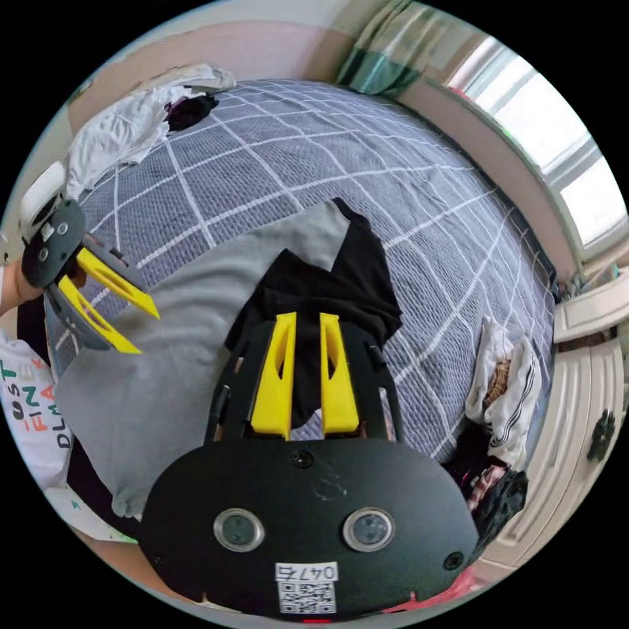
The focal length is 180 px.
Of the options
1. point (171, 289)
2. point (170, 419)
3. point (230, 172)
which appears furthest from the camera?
point (230, 172)

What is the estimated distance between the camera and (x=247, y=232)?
255mm

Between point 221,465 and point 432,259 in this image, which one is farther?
point 432,259

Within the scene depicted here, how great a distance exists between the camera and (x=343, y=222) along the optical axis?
0.276 m

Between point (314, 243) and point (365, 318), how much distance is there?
136 millimetres

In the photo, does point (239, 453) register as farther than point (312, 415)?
No

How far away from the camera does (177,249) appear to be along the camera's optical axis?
0.224 m

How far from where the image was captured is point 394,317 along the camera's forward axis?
26.5cm

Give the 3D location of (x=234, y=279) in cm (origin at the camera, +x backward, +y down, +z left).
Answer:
(-23.7, -5.3, 11.3)

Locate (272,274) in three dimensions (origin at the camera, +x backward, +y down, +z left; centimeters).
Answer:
(-24.7, -6.0, 6.0)

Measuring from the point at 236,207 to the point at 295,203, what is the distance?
104mm

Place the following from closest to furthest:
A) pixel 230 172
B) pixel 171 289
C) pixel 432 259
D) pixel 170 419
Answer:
pixel 170 419 → pixel 171 289 → pixel 230 172 → pixel 432 259

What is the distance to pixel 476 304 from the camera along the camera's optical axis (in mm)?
338

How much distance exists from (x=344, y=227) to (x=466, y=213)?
1.817 ft

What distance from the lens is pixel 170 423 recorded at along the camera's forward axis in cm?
17.2

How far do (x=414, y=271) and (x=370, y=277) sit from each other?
11.5 centimetres

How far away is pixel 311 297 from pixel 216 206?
0.230m

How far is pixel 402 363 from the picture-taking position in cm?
26.4

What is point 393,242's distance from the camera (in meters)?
0.318

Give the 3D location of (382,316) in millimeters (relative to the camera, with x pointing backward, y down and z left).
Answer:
(-258, -2, -98)

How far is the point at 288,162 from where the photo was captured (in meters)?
0.306

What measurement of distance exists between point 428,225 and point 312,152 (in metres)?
0.329

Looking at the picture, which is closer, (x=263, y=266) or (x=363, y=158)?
(x=263, y=266)
